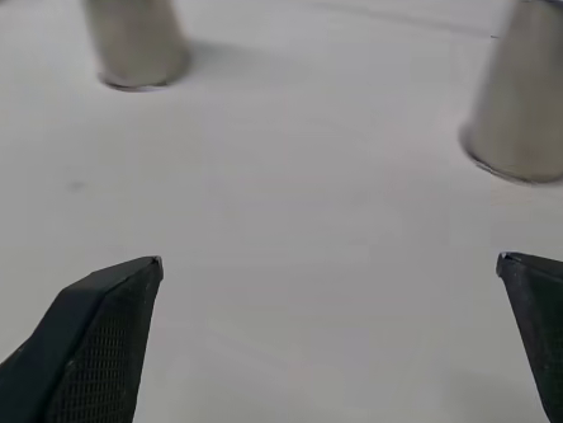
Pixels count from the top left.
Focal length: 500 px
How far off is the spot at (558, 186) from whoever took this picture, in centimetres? 22 cm
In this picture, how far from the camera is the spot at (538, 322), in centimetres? 9 cm
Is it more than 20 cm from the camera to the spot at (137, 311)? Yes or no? No
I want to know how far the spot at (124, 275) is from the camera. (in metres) 0.09 m
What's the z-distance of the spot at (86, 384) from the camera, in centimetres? 7 cm
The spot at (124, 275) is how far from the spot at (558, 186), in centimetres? 20 cm
